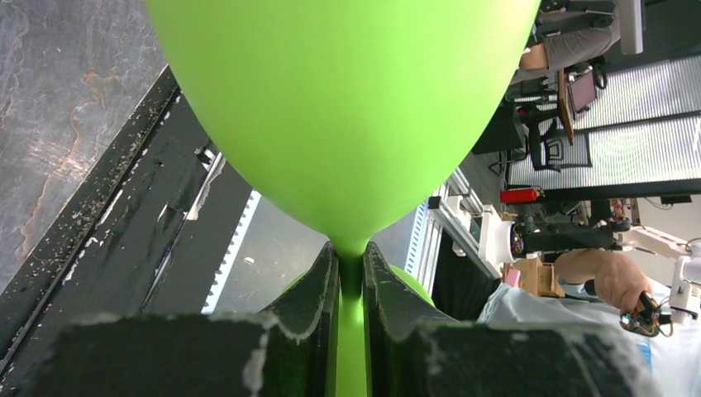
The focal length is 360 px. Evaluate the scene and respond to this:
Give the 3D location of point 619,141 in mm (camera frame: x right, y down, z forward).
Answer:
(2597, -584, 3500)

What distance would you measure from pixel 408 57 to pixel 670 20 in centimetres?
471.9

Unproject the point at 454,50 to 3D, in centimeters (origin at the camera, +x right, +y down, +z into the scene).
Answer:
(1.9, -2.9, 6.9)

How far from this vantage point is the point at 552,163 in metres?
3.707

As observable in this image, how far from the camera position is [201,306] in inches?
13.49

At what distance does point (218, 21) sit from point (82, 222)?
0.285 metres

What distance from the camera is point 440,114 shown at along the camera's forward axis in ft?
0.257

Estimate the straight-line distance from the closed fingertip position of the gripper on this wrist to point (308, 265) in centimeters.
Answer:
32.3

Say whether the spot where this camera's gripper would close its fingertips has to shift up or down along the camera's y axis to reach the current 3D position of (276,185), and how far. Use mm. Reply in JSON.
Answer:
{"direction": "up", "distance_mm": 22}

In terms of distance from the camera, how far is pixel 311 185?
88 mm

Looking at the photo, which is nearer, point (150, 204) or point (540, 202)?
point (150, 204)

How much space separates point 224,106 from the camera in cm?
7.8

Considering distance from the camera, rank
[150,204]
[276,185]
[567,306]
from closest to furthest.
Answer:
1. [276,185]
2. [150,204]
3. [567,306]

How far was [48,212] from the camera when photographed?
259 mm

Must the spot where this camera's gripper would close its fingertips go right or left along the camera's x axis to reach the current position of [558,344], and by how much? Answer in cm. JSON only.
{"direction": "right", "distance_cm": 2.0}

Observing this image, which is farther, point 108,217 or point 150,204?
point 150,204

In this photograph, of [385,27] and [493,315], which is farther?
[493,315]

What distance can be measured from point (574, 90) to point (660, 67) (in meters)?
1.233

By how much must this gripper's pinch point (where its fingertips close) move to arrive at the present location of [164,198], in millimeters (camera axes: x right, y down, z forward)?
(-173, -20, 175)

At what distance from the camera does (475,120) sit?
0.086 metres

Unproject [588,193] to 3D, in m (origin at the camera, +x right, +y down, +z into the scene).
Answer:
(2.311, -0.062, 3.544)

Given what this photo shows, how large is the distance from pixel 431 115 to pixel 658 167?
4.276 meters

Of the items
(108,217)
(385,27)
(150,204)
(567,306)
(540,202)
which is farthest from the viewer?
(540,202)

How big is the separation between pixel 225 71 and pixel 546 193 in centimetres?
420.1

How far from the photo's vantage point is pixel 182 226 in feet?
1.095

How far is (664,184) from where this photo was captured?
325.7cm

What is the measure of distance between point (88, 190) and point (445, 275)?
0.812 m
